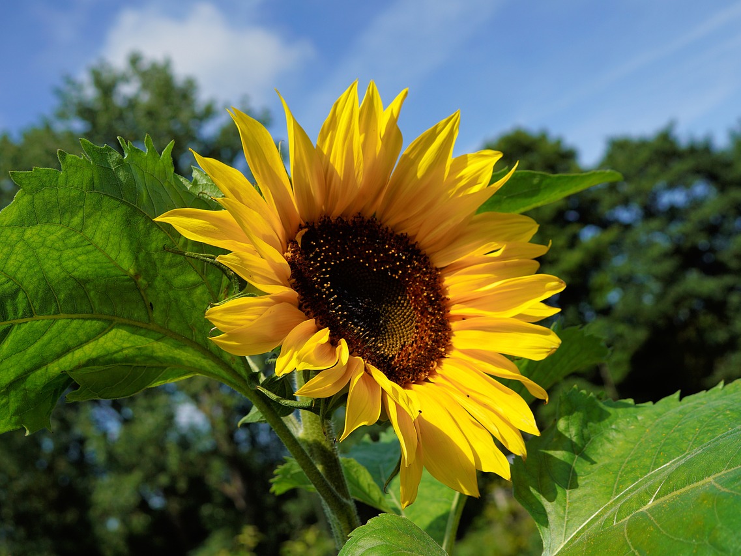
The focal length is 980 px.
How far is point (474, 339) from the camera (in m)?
0.438
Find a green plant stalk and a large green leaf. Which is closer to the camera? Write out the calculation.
Green plant stalk: at (309, 467), depth ≈ 39.5 cm
Large green leaf: at (543, 189), depth ≈ 45.2 cm
Comparison: 39.5 < 45.2
Answer: green plant stalk
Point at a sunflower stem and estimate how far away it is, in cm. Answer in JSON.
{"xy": [328, 465], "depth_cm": 41.0}
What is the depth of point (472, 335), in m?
0.439
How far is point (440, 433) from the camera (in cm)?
40.0
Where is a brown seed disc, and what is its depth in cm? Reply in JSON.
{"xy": [373, 294], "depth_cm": 47.3}
